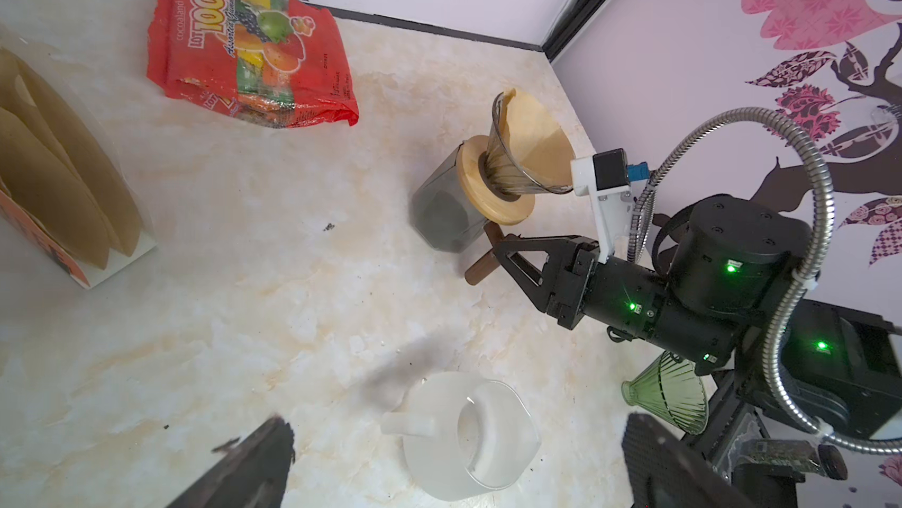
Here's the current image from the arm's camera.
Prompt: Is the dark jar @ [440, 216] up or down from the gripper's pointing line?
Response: For pointing at the dark jar @ [440, 216], the required vertical shift in the gripper's own frame is down.

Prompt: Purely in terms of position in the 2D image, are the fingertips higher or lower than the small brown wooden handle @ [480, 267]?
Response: In the 2D image, the fingertips appear lower than the small brown wooden handle @ [480, 267].

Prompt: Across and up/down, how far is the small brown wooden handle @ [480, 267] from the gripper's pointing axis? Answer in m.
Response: Move 0.032 m to the right and 0.122 m down.

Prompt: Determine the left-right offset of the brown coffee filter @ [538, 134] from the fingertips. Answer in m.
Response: Probably 0.087 m to the right.

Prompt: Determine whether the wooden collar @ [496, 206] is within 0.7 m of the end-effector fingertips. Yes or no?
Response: Yes

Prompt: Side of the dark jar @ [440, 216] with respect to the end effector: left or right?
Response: The dark jar @ [440, 216]? left.

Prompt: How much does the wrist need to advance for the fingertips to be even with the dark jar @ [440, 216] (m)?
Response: Approx. 0.310 m.

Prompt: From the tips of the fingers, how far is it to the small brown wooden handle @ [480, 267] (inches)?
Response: Distance is 12.3 in.

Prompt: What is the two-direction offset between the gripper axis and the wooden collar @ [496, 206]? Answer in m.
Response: The in-plane displacement from the gripper axis to the wooden collar @ [496, 206] amounts to 0.045 m to the right and 0.047 m down.

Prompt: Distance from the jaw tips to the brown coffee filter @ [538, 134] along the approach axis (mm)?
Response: 297 mm forward.

